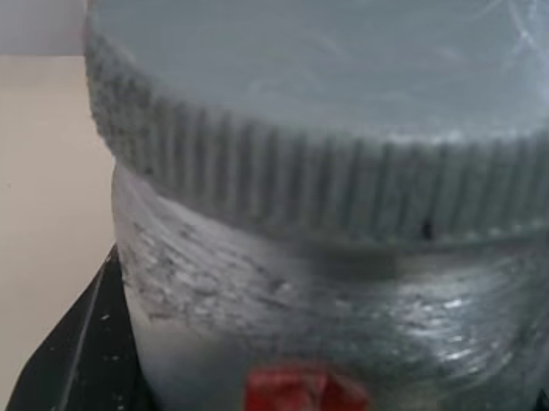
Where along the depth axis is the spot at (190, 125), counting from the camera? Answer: 2.1 in
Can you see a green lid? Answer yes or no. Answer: no
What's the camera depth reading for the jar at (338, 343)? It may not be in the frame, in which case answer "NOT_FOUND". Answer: 2.1 in
